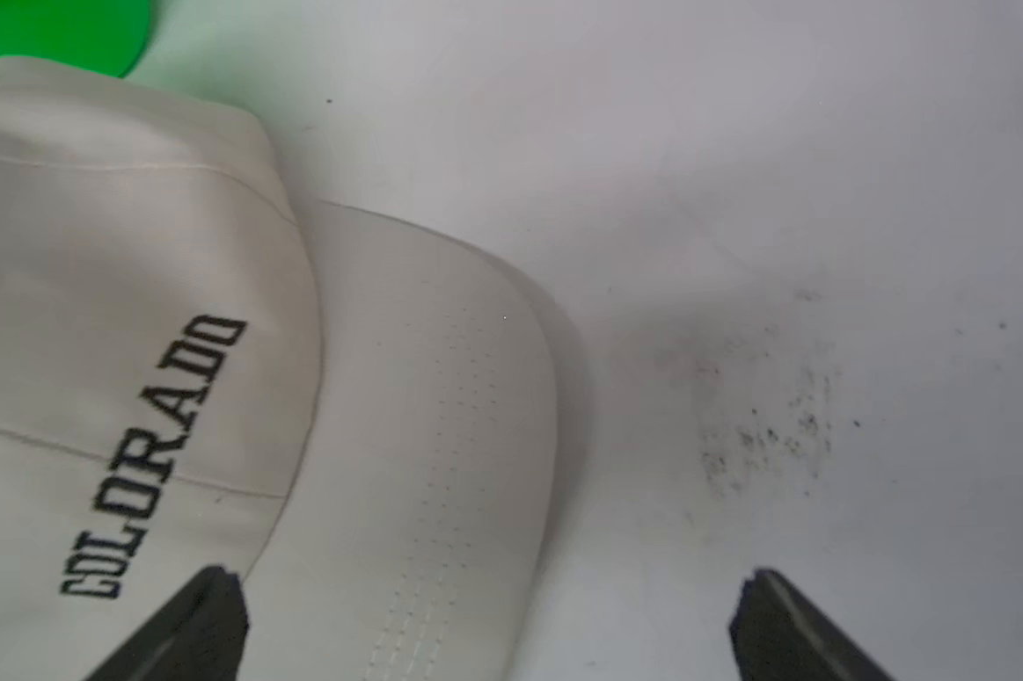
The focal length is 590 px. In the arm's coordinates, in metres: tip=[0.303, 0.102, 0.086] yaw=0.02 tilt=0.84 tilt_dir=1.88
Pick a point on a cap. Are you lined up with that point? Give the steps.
Cap: at (62, 379)
Going straight down, the gripper lands at: (566, 547)
Offset right in the image ≈ -0.112 m
Offset up in the image ≈ 0.038 m
Image right, in the arm's axes = (cos(yaw), sin(yaw)) = (cos(0.02), sin(0.02)) = (1.000, 0.020)
Image up, in the arm's axes = (-sin(yaw), cos(yaw)) = (-0.020, 1.000)
Move = offset right × image right + offset up × image up = -0.112 × (1.000, 0.020) + 0.038 × (-0.020, 1.000) = (-0.113, 0.036) m
New position = tip + move = (0.303, 0.102) + (-0.113, 0.036) = (0.190, 0.138) m
Distance to move = √((-0.113)² + 0.036²) = 0.119 m
Lined up (within 0.02 m)? 0.119 ≥ 0.02, so no
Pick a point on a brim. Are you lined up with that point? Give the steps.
Brim: at (385, 587)
Going straight down, the gripper lands at: (566, 547)
Offset right in the image ≈ -0.057 m
Offset up in the image ≈ -0.013 m
Image right, in the arm's axes = (cos(yaw), sin(yaw)) = (cos(0.02), sin(0.02)) = (1.000, 0.020)
Image up, in the arm's axes = (-sin(yaw), cos(yaw)) = (-0.020, 1.000)
Move = offset right × image right + offset up × image up = -0.057 × (1.000, 0.020) + (-0.013) × (-0.020, 1.000) = (-0.057, -0.014) m
New position = tip + move = (0.303, 0.102) + (-0.057, -0.014) = (0.246, 0.088) m
Distance to move = √((-0.057)² + (-0.014)²) = 0.059 m
Lined up (within 0.02 m)? 0.059 ≥ 0.02, so no
